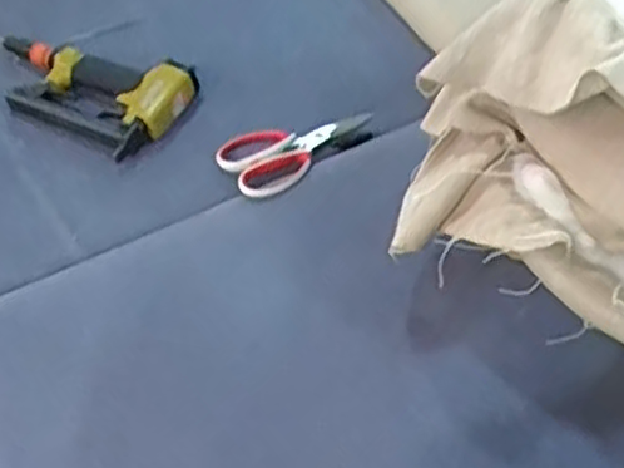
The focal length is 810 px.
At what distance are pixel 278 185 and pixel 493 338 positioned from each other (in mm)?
285

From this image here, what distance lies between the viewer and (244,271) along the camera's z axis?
82.1 centimetres

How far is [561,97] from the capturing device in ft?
1.929

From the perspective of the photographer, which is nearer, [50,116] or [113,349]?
[113,349]

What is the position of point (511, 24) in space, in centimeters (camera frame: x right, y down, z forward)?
(15.5, -16.2, 63.1)

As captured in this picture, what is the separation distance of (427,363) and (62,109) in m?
0.520

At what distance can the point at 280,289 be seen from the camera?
0.808 metres

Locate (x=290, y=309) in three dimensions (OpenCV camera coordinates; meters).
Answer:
(-0.022, 0.074, 0.796)

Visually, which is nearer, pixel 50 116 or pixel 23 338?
pixel 23 338

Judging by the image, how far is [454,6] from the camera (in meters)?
0.967

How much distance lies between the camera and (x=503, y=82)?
0.638 m

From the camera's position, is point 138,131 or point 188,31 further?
point 188,31

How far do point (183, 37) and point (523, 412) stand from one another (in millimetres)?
611

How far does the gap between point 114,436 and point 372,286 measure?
0.922 ft

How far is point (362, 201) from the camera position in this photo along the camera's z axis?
2.820 feet

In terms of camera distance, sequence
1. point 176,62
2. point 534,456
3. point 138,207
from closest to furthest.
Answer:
point 534,456 < point 138,207 < point 176,62

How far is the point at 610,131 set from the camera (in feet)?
2.045

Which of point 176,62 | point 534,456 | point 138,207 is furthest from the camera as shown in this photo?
point 176,62

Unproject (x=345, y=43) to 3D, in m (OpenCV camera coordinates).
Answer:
(0.041, -0.233, 1.000)

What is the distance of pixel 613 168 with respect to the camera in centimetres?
62.6

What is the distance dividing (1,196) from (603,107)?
63.2cm

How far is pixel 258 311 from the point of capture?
0.796 metres

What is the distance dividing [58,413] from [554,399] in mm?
455
